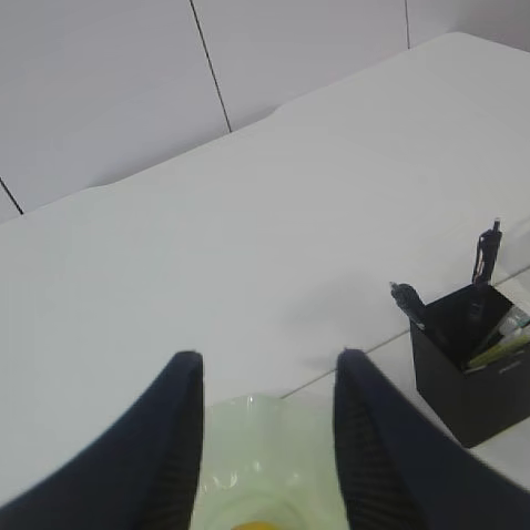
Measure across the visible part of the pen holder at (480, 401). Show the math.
Real size ≈ 12.6 cm
Edge pixels: (432, 303), (526, 417)
Size in the image = √((526 − 432)² + (417 − 303)²) = 148 px
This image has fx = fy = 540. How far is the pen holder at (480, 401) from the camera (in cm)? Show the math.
Depth = focal length × real size ÷ size in the image = 540 × 12.6 ÷ 148 = 46.0 cm
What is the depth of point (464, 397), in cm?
42.1
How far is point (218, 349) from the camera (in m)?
0.622
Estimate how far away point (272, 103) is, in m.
1.058
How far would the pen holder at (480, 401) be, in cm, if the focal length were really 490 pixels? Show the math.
Depth = focal length × real size ÷ size in the image = 490 × 12.6 ÷ 148 = 41.7 cm
